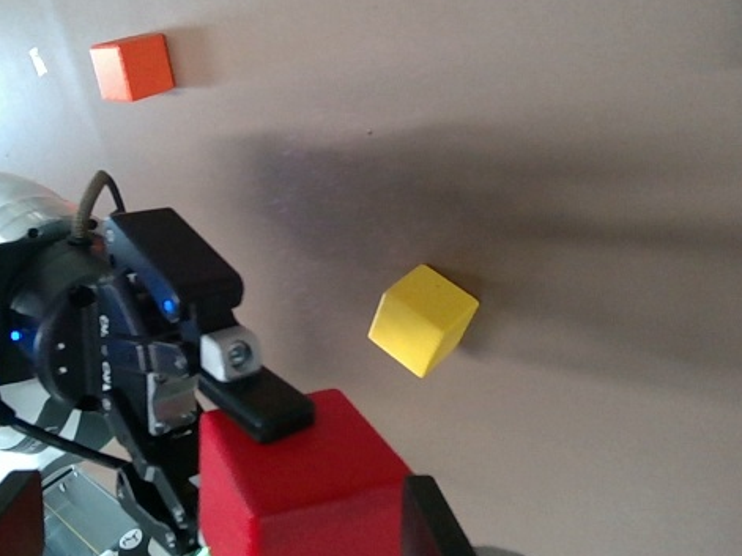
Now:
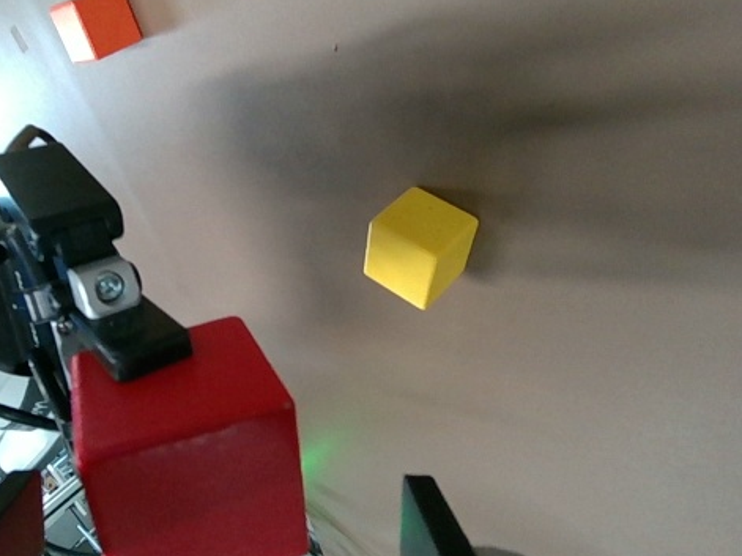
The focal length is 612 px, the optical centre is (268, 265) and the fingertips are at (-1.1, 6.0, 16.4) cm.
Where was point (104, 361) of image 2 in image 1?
[245, 423]
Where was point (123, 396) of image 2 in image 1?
[266, 457]
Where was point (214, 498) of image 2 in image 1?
out of view
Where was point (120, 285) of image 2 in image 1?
[246, 353]
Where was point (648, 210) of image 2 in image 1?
[635, 318]
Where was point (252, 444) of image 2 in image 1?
[375, 512]
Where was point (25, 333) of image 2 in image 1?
[97, 371]
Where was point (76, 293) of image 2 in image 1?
[206, 356]
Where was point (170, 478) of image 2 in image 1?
[310, 535]
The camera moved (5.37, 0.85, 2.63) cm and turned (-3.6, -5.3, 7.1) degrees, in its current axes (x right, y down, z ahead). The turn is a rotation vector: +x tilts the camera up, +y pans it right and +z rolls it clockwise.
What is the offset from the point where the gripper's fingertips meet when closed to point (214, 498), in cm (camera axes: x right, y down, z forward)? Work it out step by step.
Same point in image 1: out of view, so can't triangulate
Depth by eye ≈ 15.4 cm
Right of the camera = (x - centre x) * depth / focal length = (214 - 268) * 15.4 / 612 = -1.4 cm
Down from the camera = (y - centre y) * depth / focal length = (498 - 265) * 15.4 / 612 = 5.9 cm
Offset = (right, down, depth) - fingertips = (-1.4, 5.9, 15.4) - (-1.1, 6.0, 16.4) = (-0.3, -0.1, -1.0) cm
Between the fingers? yes
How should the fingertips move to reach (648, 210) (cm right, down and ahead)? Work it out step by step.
Same point in image 1: (635, 318)
Lens distortion: small
Without the rotation = (635, 318) rotated by (3.6, 5.3, -7.1) degrees = (718, 229)
Parallax in x = 718 - 648 = 70 px
Pixels from centre = 718 - 268 = 450 px
Depth = (focal length * move right - pixels from centre * move ahead) / parallax = (612 * 5.37 - 450 * 2.63) / 70 = (3286.44 - 1183.5) / 70 = 2102.94 / 70 = 30.0 cm
Right of the camera ≈ 18.8 cm
Down from the camera ≈ -2.8 cm
Offset = (right, down, depth) - fingertips = (18.8, -2.8, 30.0) - (-1.1, 6.0, 16.4) = (19.9, -8.8, 13.6) cm
Between the fingers? no
